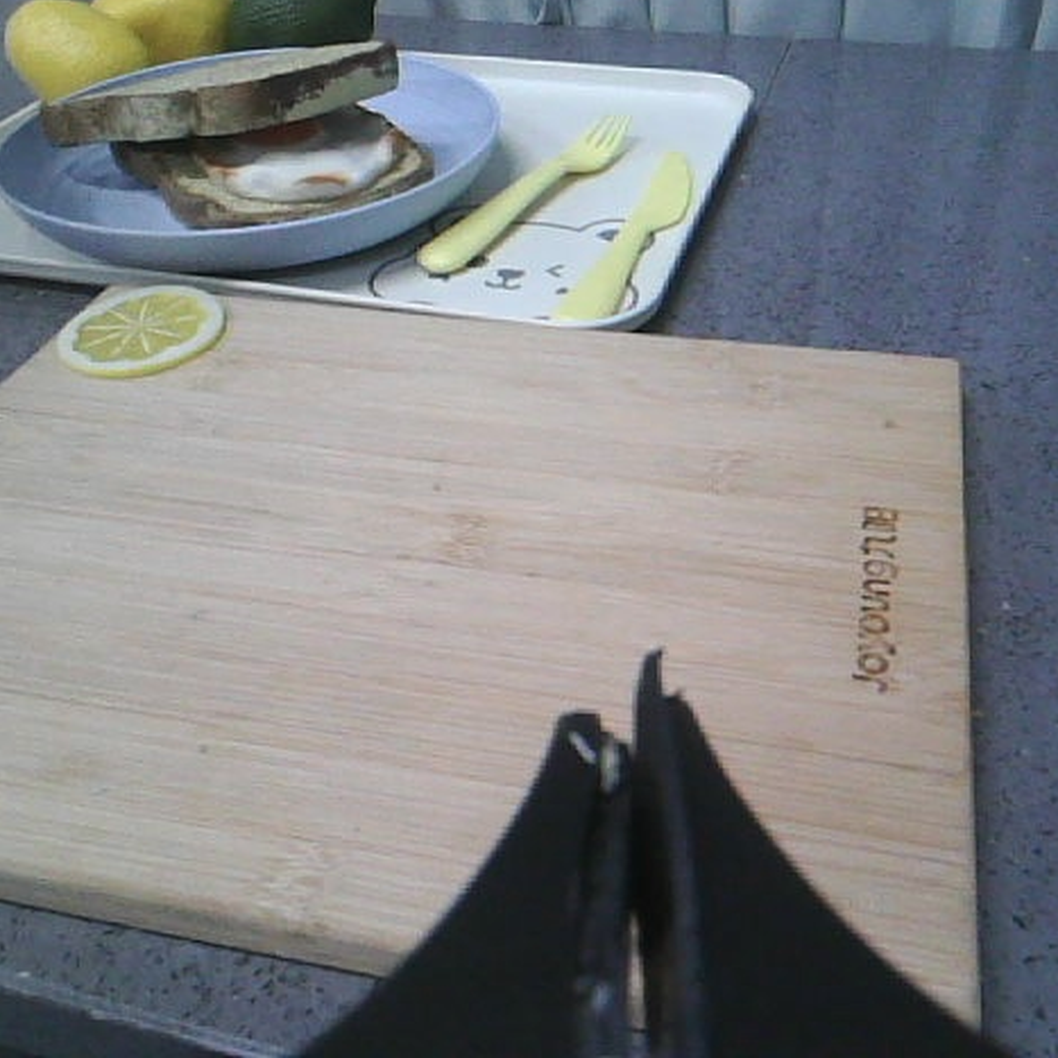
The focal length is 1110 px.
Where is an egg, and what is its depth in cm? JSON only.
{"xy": [325, 157], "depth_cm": 46.9}
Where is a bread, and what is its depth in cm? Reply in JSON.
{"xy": [239, 94], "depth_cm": 44.3}
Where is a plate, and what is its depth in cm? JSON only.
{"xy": [73, 195], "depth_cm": 50.6}
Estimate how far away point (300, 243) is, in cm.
44.5
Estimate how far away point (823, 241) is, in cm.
49.2
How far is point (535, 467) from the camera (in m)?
0.347
